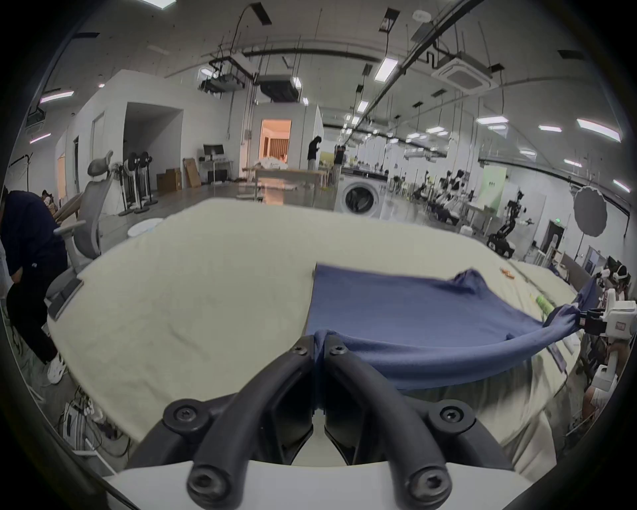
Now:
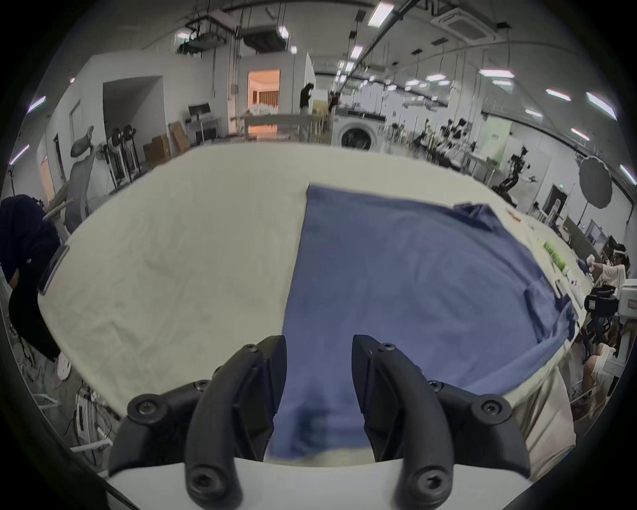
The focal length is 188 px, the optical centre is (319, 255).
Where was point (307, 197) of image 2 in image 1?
[314, 278]
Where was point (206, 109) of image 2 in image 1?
[219, 150]
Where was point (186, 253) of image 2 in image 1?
[209, 331]
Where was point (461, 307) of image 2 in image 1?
hidden
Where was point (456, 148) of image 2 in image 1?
[454, 199]
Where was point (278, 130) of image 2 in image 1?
[286, 181]
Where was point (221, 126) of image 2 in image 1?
[232, 169]
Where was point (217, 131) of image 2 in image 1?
[228, 173]
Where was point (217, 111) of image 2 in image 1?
[229, 153]
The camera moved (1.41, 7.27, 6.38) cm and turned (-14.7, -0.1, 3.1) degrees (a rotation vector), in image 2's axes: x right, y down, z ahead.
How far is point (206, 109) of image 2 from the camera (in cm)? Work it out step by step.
In image 1: (219, 150)
Lens distortion: too large to triangulate
Estimated depth: about 380.6 cm
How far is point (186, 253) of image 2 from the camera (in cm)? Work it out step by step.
In image 1: (209, 331)
Lens distortion: too large to triangulate
Estimated depth: about 24.1 cm
